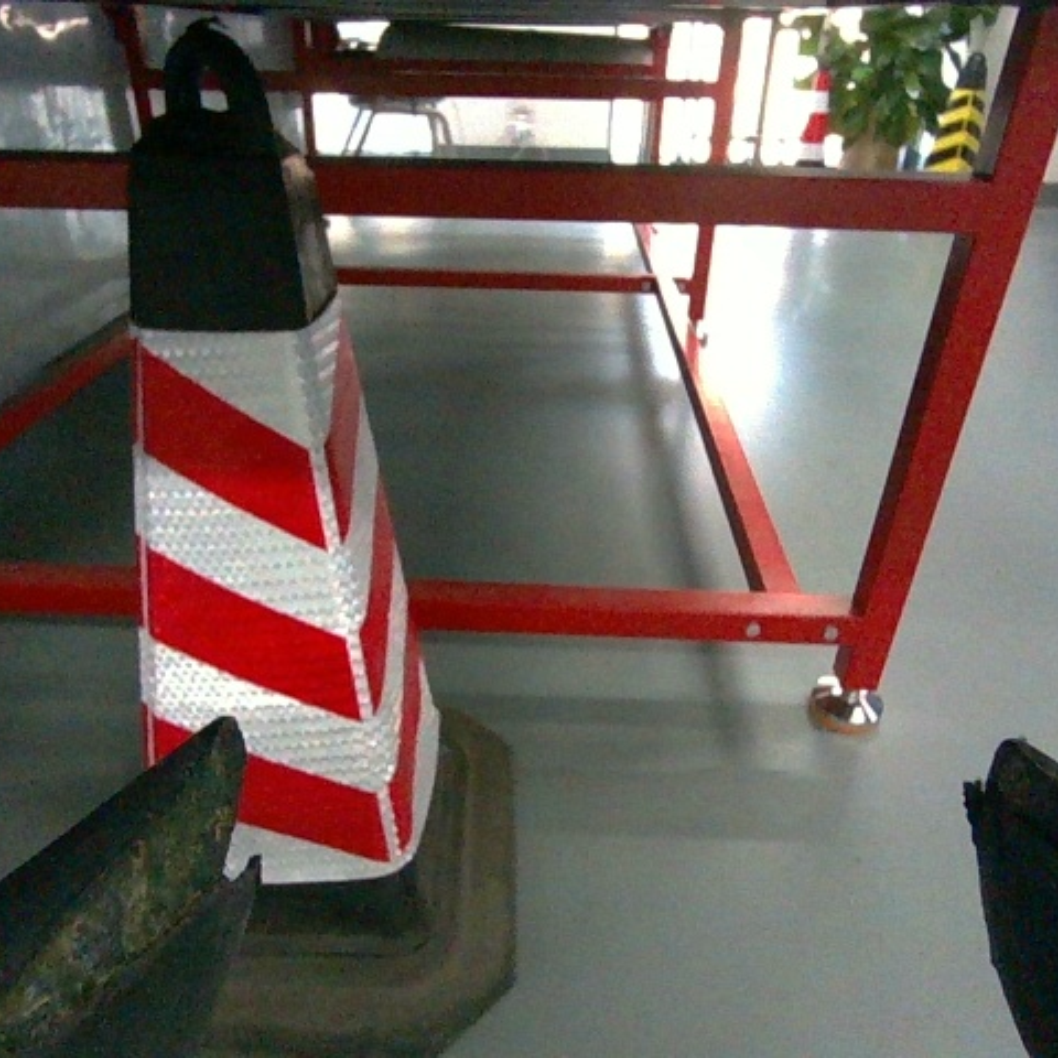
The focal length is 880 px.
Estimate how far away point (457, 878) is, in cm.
72.9
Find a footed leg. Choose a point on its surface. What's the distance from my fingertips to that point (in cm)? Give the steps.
Where the fingertips would meet: at (596, 746), depth ≈ 10.1 cm
Footed leg: at (845, 708), depth ≈ 92.4 cm
Forward = object depth − fingertip depth = 92.4 − 10.1 = 82.3 cm
Right of the fingertips ≈ 33.5 cm
Down from the fingertips ≈ 14.7 cm
Distance = √(forward² + right² + down²) = √(82.3² + 33.5² + 14.7²) = 90.1 cm
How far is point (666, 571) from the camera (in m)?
1.180
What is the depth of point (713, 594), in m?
0.896
